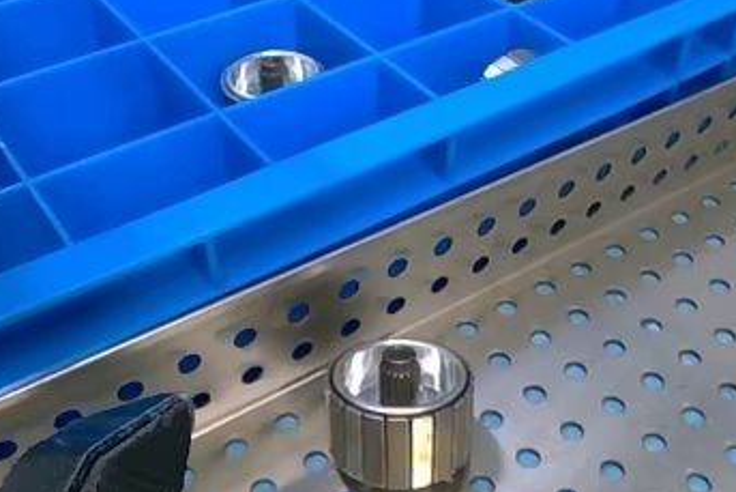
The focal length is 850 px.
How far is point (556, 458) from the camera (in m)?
0.220
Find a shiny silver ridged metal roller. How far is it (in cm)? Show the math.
Pixel: (400, 394)
Edge pixels: (401, 340), (401, 488)
Size in pixels = 488 - 340 = 148 px
Real size ≈ 3.6 cm
Depth = focal length * real size / size in pixels = 850 * 3.6 / 148 = 20.7 cm
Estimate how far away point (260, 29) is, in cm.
30.0
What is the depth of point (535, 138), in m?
0.244
